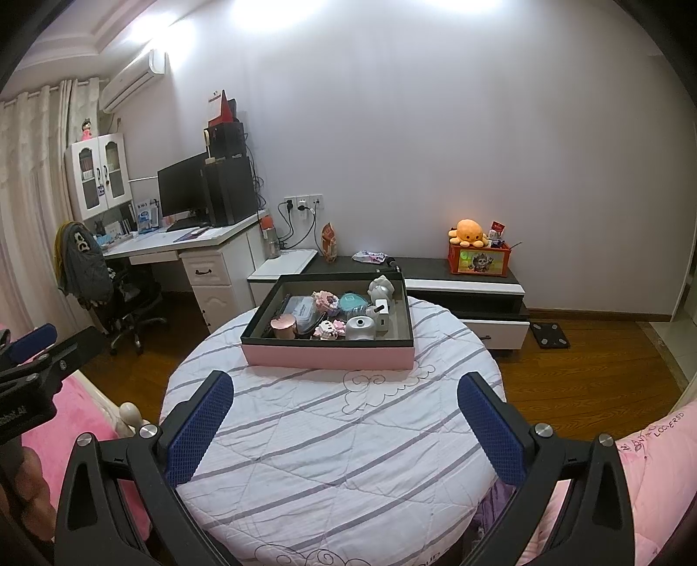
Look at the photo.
closer to camera (the striped white cloth seen at (330,439) vs the teal case seen at (353,301)): The striped white cloth.
closest between the rose-gold lid seen at (283,324) and the low dark cabinet seen at (461,283): The rose-gold lid.
camera distance point (182,101) minus point (459,496): 3.5 feet.
camera range to point (128,340): 5.5 feet.
point (527,305)/point (555,365) farther from lens: Point (527,305).
d(point (435,180), the low dark cabinet seen at (461,283)): 1.9 feet.
distance from camera to point (435,180): 4.3 feet.
